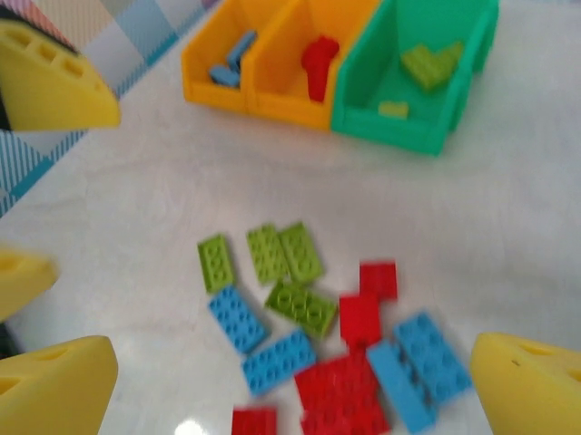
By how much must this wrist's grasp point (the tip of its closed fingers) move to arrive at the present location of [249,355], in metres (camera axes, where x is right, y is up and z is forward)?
(-0.036, -0.093, 0.239)

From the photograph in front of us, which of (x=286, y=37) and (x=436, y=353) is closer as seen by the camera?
(x=436, y=353)

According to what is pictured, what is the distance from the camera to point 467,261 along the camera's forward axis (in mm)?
313

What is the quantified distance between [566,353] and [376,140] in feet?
1.050

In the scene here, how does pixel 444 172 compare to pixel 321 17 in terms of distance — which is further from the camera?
pixel 321 17

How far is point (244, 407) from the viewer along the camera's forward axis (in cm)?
31.3

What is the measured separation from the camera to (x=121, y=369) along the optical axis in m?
0.370

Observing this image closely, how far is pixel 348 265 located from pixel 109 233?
0.324 m

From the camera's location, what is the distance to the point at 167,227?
0.446 metres

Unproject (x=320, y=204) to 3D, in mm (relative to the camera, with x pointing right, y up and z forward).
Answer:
(37, 16, 391)

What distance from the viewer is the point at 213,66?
1.723ft

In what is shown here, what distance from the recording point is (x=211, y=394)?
12.93 inches

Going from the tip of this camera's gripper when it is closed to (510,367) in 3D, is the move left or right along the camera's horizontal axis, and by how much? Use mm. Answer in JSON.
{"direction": "right", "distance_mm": 48}

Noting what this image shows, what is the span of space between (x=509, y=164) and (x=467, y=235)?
88mm

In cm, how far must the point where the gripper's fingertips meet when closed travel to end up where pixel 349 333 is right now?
20.8

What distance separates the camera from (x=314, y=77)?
45.1cm

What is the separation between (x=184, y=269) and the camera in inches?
16.01

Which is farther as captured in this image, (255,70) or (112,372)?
(255,70)

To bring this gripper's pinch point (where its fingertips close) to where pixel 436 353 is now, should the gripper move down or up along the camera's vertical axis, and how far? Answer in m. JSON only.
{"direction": "down", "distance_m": 0.068}

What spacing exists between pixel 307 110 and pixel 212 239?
0.183 metres

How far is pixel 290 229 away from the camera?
0.376m

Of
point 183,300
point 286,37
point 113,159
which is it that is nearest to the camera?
point 183,300

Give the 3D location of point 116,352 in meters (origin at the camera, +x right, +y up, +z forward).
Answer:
(-0.183, -0.145, 0.382)

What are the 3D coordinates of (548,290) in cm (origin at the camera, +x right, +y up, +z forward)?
(21.0, -5.8, 28.3)

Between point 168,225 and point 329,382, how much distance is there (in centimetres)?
27.4

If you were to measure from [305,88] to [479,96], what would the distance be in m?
0.214

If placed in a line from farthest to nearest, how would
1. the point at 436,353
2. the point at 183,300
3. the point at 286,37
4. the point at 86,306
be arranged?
1. the point at 286,37
2. the point at 86,306
3. the point at 183,300
4. the point at 436,353
